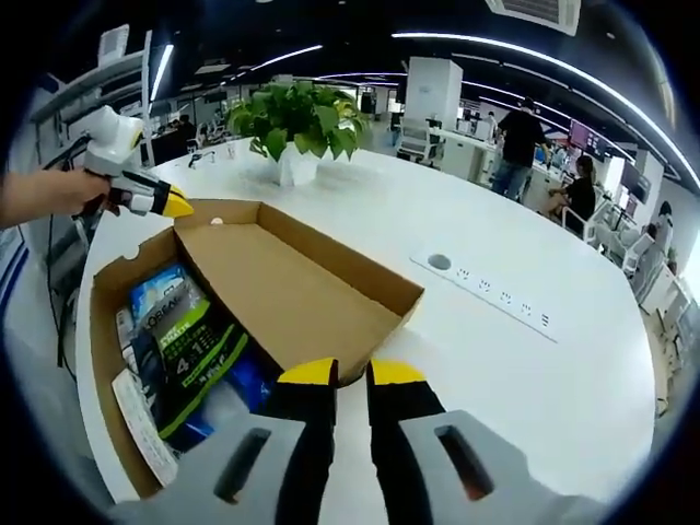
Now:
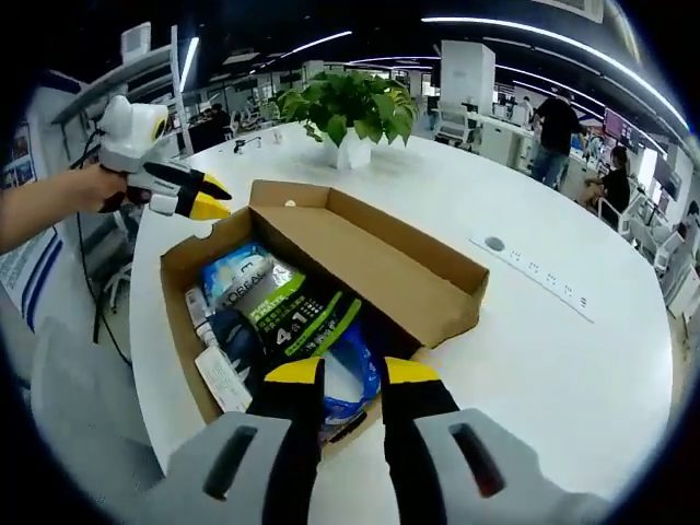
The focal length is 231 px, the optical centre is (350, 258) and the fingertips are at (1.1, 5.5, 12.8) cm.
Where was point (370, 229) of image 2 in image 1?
[298, 246]
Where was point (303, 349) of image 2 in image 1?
[197, 382]
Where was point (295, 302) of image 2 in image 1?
[197, 331]
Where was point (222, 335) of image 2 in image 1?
[139, 359]
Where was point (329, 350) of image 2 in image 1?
[221, 383]
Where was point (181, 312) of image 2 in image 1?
[105, 334]
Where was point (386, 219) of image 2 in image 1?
[315, 236]
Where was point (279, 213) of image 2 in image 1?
[200, 234]
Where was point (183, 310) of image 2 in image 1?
[110, 331]
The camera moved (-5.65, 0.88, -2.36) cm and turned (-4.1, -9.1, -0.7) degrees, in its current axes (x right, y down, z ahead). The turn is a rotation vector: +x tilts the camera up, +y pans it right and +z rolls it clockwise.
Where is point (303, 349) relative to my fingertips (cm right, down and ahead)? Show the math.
Match in image 1: (197, 382)
Lens distortion: too large to triangulate
Estimated depth ~ 17.2 cm
Right of the camera ~ -3.8 cm
Down from the camera ~ 7.3 cm
Offset = (right, down, depth) - fingertips = (-3.8, 7.3, 17.2) - (1.1, 5.5, 12.8) = (-4.9, 1.8, 4.4) cm
Is that point where the fingertips would close? no
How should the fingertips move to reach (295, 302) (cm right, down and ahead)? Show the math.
Match in image 1: (197, 331)
Lens distortion: too large to triangulate
Estimated depth ~ 21.1 cm
Right of the camera ~ -5.2 cm
Down from the camera ~ 4.2 cm
Offset = (right, down, depth) - fingertips = (-5.2, 4.2, 21.1) - (1.1, 5.5, 12.8) = (-6.3, -1.3, 8.3) cm
Is that point where the fingertips would close? no
